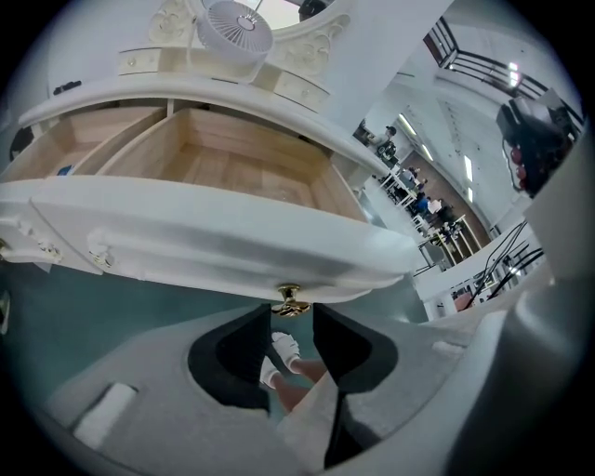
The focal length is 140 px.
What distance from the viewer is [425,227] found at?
13.177ft

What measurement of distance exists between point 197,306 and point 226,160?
629 mm

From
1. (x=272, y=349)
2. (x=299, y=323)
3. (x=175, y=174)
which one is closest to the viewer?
(x=175, y=174)

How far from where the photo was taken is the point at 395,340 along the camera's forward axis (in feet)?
0.163

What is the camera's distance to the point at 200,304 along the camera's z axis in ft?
1.749

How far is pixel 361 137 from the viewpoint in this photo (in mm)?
2933

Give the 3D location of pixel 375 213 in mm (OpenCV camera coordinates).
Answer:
(1580, -462, 2562)

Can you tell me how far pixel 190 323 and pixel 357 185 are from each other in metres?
0.407

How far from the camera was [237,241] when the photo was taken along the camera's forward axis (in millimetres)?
71

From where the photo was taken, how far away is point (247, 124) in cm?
22.4

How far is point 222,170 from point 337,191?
213mm

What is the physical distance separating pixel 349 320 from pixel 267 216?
3.20 inches

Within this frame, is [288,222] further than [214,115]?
No

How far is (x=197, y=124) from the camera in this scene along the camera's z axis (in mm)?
194

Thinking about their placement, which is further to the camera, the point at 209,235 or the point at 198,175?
the point at 198,175

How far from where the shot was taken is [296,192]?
0.286 metres

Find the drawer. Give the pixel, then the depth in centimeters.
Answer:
(223,246), 7.4 centimeters

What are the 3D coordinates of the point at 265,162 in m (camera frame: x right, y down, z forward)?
(-0.070, -0.171, 0.296)
